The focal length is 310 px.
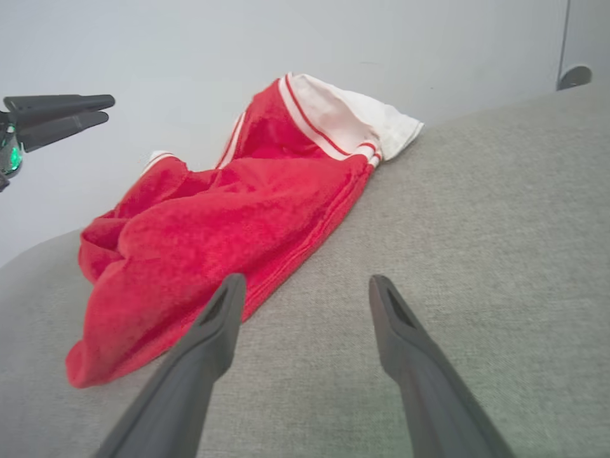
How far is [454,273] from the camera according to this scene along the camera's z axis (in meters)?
0.178

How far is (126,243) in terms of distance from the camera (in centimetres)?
19.5

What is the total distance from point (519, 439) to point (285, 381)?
0.107 m

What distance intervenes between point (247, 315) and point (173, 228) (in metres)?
0.075

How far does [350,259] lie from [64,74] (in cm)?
56.9

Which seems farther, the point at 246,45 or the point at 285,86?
the point at 246,45

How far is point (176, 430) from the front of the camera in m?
0.061

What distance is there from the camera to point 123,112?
20.77 inches

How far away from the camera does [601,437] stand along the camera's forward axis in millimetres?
112

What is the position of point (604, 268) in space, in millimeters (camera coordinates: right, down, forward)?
(149, 19, 152)

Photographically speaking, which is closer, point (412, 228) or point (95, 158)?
point (412, 228)

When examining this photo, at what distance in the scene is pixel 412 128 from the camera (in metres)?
0.288

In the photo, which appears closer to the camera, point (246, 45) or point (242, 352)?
point (242, 352)

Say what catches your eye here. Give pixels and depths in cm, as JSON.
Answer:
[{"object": "garment", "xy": [226, 217], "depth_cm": 21.2}, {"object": "pale wall", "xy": [215, 38], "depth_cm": 43.6}]

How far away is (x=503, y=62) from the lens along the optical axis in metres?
0.423

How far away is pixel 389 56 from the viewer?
43.3cm

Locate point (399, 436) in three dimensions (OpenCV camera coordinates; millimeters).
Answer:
(41, 90, 135)

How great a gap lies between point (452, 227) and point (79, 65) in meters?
0.584
